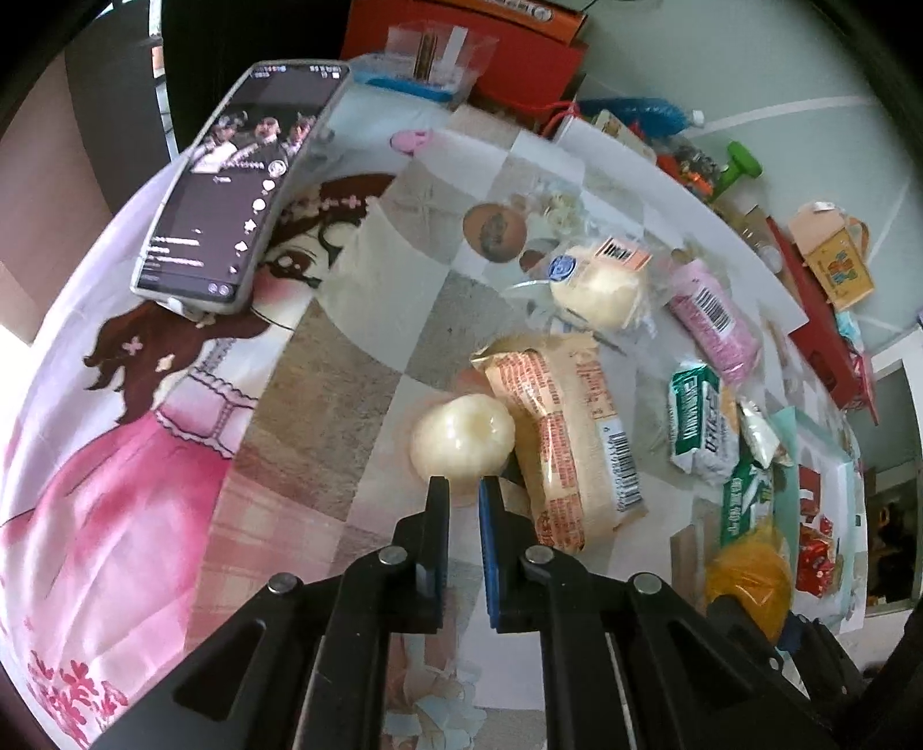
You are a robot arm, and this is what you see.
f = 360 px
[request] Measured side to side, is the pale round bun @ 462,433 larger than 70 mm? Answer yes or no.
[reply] no
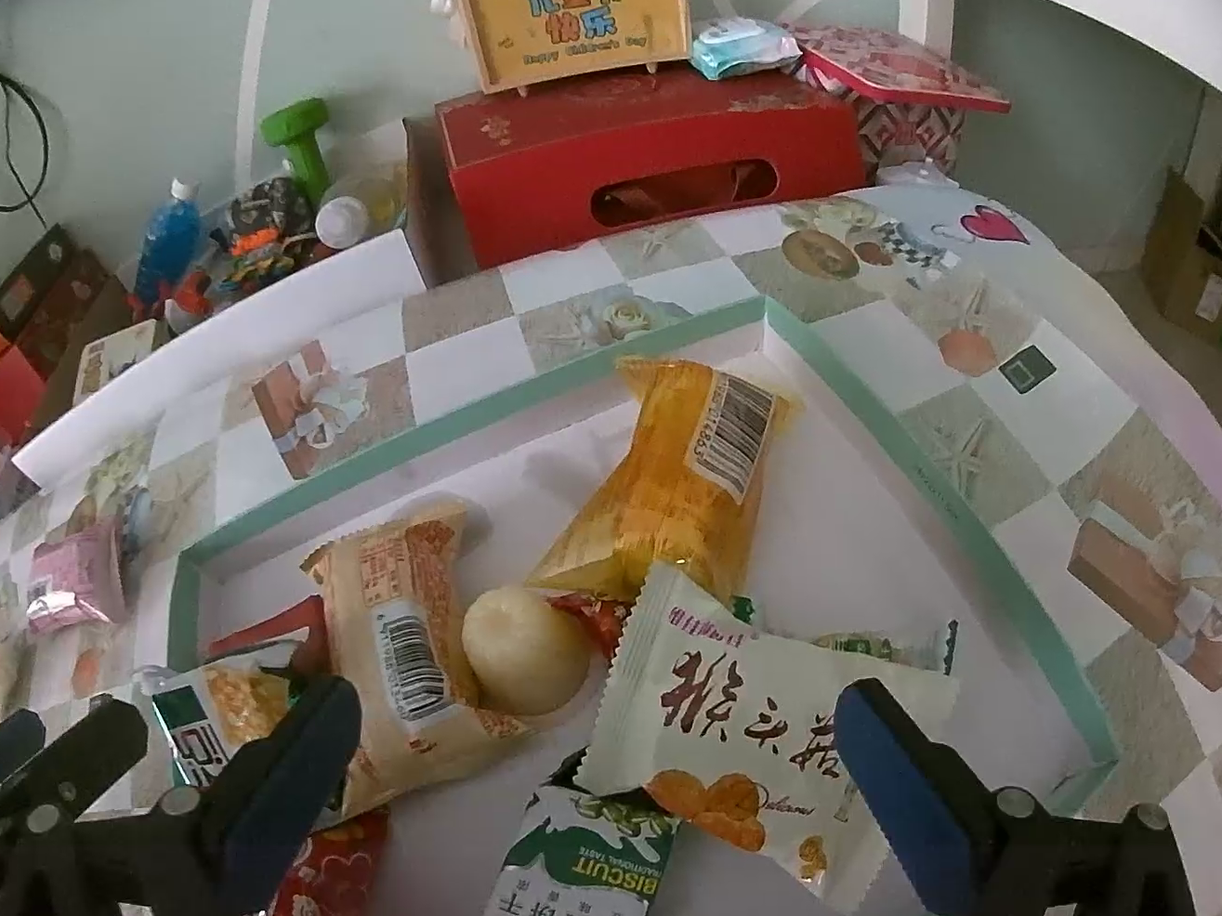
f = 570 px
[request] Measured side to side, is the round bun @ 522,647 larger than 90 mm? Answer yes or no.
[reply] no
